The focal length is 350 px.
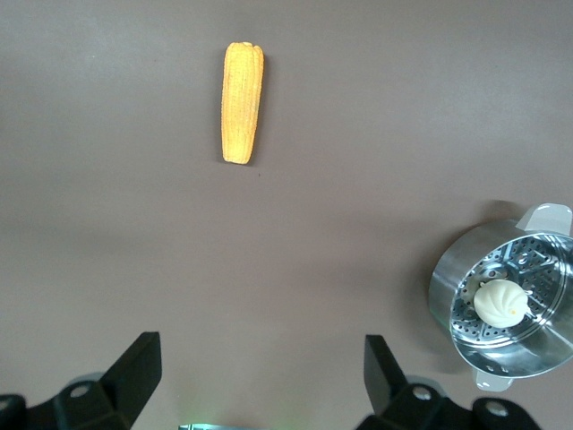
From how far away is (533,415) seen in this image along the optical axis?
26.02 inches

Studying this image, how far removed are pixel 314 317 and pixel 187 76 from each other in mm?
423

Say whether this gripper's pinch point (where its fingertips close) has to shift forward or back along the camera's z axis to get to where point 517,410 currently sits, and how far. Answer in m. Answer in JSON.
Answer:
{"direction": "back", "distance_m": 0.068}

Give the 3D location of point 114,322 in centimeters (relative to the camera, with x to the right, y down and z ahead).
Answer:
(-29.1, 17.7, 57.3)

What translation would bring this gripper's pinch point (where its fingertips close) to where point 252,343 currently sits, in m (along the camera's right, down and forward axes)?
(-0.052, 0.158, 0.430)

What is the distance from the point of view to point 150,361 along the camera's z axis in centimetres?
14.1

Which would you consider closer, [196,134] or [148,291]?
[196,134]

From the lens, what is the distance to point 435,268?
568 millimetres

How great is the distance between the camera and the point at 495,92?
50.2 cm

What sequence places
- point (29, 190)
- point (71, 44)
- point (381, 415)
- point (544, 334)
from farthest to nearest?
point (544, 334)
point (29, 190)
point (71, 44)
point (381, 415)

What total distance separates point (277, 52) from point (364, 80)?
0.13 metres

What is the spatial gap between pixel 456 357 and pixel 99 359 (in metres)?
0.63

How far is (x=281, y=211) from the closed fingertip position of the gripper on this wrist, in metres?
0.38

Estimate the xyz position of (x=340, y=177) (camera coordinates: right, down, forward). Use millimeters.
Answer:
(78, -58, 525)

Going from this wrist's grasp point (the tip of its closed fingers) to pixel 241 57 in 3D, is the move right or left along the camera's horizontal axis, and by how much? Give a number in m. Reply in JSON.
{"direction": "left", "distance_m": 0.049}

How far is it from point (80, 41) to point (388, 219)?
1.656 feet

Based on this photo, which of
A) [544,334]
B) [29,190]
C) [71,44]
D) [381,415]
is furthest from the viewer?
[544,334]

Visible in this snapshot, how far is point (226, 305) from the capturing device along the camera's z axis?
572 millimetres

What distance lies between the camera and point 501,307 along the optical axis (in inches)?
21.60

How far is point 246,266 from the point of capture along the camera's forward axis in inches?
21.89

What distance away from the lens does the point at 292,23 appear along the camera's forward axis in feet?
1.53

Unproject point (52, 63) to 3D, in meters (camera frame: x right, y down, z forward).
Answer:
(-0.321, -0.208, 0.466)

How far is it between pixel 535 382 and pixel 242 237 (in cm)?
61.0

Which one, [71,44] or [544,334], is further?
[544,334]

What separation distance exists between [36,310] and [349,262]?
517 mm

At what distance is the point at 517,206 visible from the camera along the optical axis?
0.55 meters

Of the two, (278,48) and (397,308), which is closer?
(278,48)
